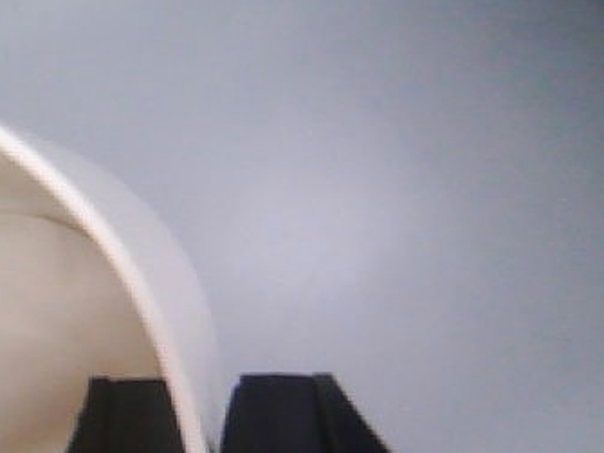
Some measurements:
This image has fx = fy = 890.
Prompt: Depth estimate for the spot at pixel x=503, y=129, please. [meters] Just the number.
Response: 1.242

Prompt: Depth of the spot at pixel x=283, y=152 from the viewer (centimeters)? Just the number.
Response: 131.2

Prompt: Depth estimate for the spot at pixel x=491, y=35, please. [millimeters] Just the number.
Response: 1304

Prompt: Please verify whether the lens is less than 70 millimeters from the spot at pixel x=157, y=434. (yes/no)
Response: No.

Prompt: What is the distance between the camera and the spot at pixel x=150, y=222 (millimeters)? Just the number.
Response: 1137

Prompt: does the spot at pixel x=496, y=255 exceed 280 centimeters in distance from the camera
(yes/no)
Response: No.

